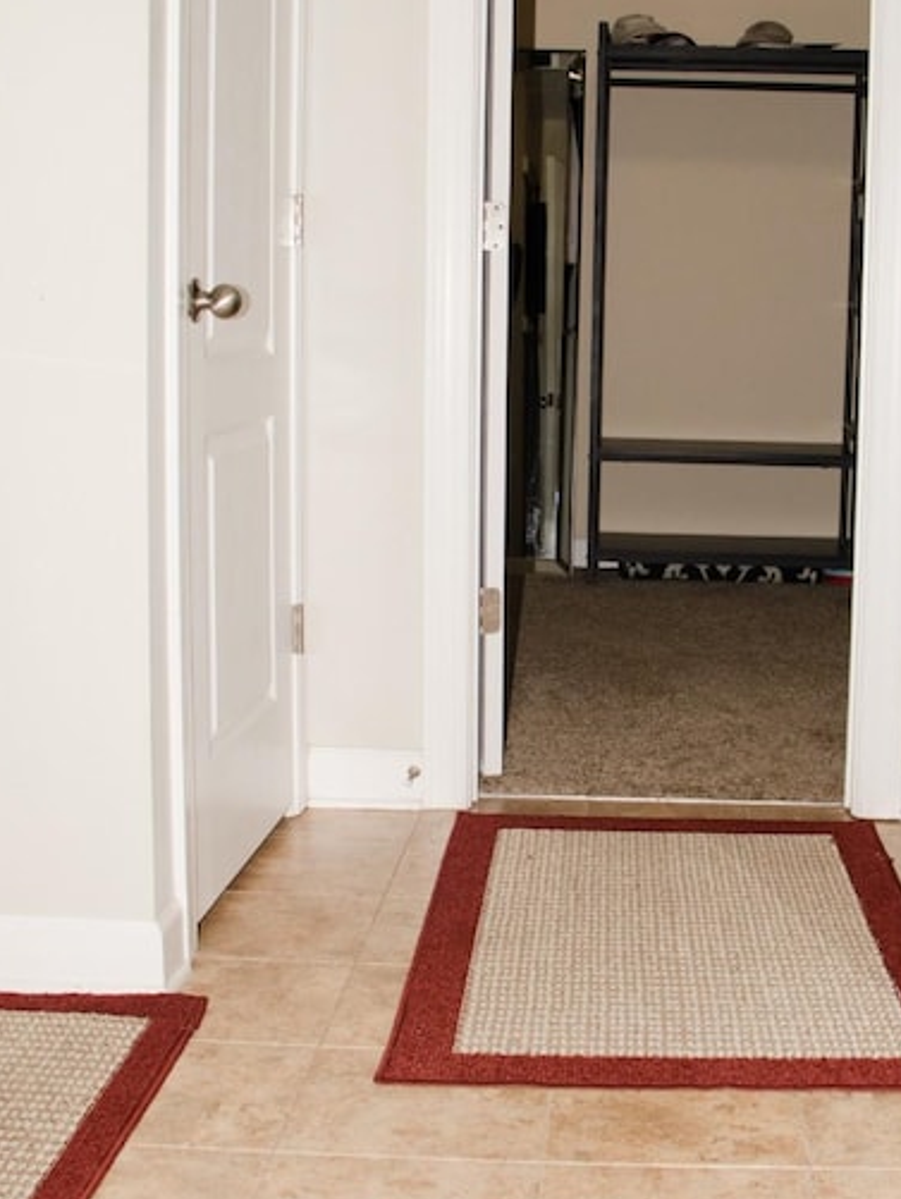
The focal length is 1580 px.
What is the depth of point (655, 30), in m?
5.434
